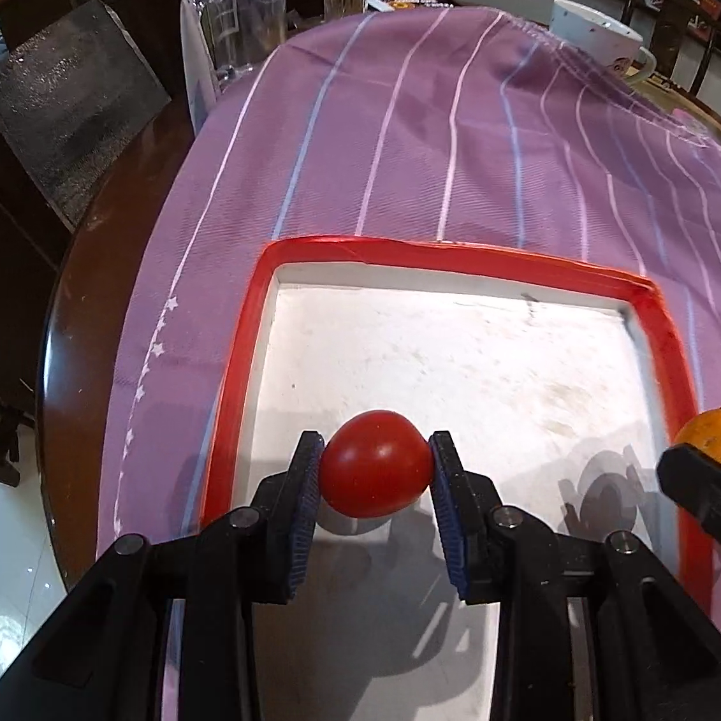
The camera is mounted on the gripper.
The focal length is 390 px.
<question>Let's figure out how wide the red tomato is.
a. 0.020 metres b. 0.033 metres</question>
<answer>b. 0.033 metres</answer>
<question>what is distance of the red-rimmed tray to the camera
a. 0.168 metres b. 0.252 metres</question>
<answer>a. 0.168 metres</answer>
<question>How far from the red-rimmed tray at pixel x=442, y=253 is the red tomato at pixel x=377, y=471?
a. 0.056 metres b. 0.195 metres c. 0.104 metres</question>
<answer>c. 0.104 metres</answer>
